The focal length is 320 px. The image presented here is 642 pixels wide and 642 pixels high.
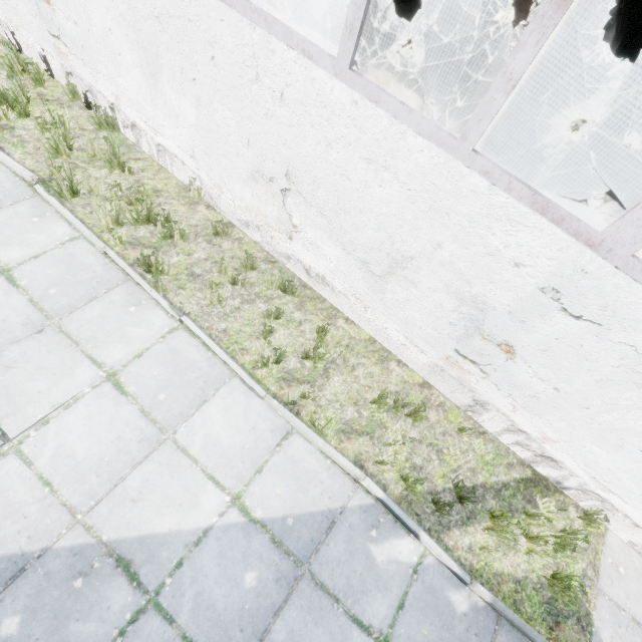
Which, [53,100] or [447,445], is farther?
[53,100]

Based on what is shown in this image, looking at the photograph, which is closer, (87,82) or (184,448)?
(184,448)

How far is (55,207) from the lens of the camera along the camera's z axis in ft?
14.9

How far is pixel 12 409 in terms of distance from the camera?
3295 mm

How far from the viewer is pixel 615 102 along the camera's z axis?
251 inches

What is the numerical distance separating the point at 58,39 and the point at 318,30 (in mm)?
7315

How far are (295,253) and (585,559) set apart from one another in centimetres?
549

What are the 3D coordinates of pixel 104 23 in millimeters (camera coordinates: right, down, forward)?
(-2883, -3967, 4281)

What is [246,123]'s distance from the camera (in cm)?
384

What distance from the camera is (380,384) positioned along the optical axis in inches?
178

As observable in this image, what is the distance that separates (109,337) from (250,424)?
2.04 m

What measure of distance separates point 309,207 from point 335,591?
4252mm

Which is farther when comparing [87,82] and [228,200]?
[87,82]

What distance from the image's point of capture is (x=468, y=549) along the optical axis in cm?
374

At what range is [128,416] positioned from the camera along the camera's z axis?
3562 millimetres

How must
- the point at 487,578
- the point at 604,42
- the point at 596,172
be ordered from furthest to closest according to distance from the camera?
the point at 596,172 > the point at 604,42 > the point at 487,578

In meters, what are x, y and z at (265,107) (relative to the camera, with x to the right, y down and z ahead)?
(-0.61, -2.35, 3.54)

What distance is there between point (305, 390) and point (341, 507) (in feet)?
4.57

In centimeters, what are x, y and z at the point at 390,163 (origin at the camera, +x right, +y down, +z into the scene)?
(66, -150, 305)

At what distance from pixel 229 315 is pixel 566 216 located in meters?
3.82

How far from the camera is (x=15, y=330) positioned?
372 centimetres

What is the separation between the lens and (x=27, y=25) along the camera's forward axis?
18.0 ft

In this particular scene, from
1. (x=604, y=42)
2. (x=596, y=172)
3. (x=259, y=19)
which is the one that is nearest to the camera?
(x=259, y=19)
